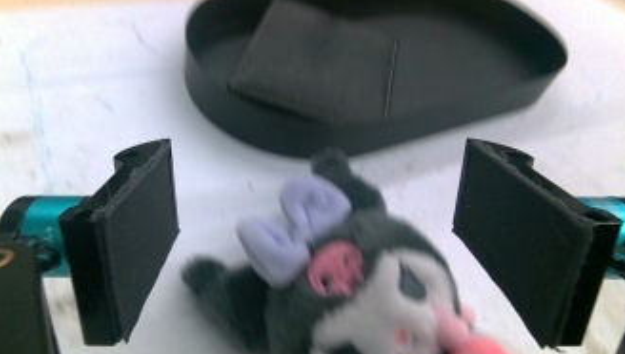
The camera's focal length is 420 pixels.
### Please tell me whether the spot at pixel (225, 126) or the dark folded cloth at (319, 67) is farther from the camera.
the dark folded cloth at (319, 67)

### Please tell me whether the spot at pixel (52, 246) or the spot at pixel (252, 10) is farther from the camera.
the spot at pixel (252, 10)

### Please tell me whether the spot at pixel (399, 303) or the spot at pixel (233, 126) is farther from the camera.
the spot at pixel (233, 126)

### Is the spot at pixel (16, 21) less than 10 cm out from the lens? Answer yes or no.
no

